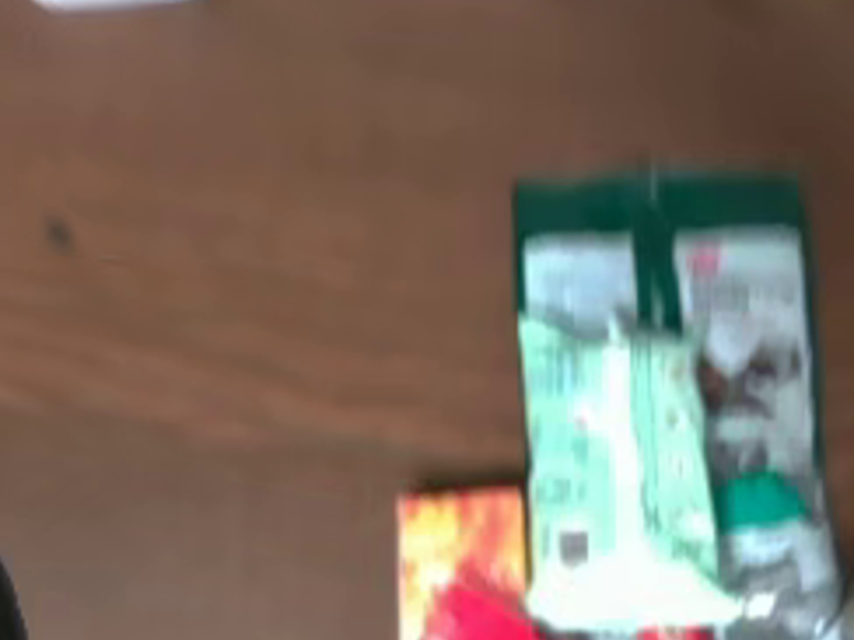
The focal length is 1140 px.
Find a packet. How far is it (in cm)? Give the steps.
Location: (624, 543)
Opposite edges: (622, 330), (634, 627)
Apparent span = √((634 − 622)² + (627 − 330)²) = 297 px
Physical span ≈ 11.9 cm
Depth = focal length × physical span / apparent span = 1140 × 11.9 / 297 = 45.7 cm
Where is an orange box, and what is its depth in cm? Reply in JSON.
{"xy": [460, 529], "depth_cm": 46.1}
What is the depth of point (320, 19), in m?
0.581
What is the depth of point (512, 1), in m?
0.593
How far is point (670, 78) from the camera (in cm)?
58.2
